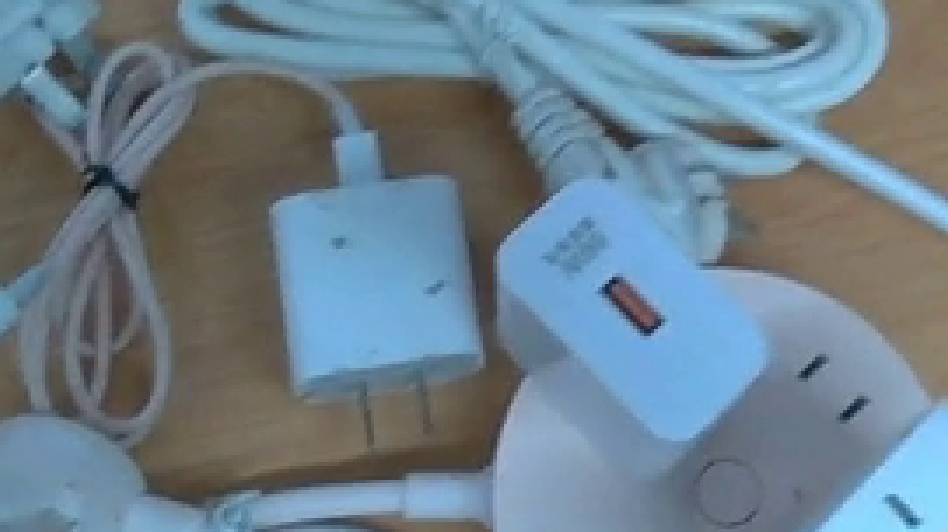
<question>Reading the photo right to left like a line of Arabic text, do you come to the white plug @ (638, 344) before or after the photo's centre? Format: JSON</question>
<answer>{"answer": "before"}</answer>
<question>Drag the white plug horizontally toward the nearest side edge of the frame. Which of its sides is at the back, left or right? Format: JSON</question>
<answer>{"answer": "left"}</answer>
